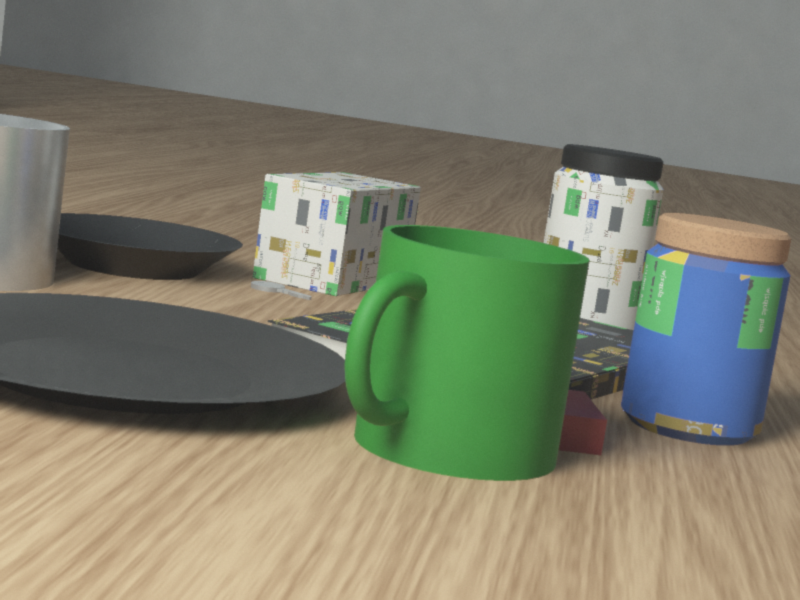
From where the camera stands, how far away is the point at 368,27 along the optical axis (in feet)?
11.81

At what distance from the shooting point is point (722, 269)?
0.70m

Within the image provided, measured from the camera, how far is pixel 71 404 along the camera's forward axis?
619 millimetres

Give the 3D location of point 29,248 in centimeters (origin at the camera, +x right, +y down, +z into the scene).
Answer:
(-21.4, -3.0, 84.7)

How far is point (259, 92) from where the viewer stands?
3.66 meters

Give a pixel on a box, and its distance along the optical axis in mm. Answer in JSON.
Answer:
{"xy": [328, 229], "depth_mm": 982}

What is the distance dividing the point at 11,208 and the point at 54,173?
0.116 feet

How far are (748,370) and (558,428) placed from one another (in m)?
0.14

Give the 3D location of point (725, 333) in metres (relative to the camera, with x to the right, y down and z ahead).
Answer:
(0.155, 0.016, 0.700)

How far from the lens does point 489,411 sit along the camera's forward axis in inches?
23.28

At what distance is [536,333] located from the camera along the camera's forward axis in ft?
1.94

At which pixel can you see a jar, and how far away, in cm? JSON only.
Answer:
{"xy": [707, 329], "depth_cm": 70.0}

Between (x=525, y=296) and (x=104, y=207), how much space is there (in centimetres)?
75.0

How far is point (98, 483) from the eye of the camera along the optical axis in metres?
0.52

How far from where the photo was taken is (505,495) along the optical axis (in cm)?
58.0

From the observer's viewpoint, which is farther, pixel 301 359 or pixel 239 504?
pixel 301 359

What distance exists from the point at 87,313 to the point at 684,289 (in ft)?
0.99

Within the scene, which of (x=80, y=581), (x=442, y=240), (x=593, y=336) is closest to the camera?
(x=80, y=581)
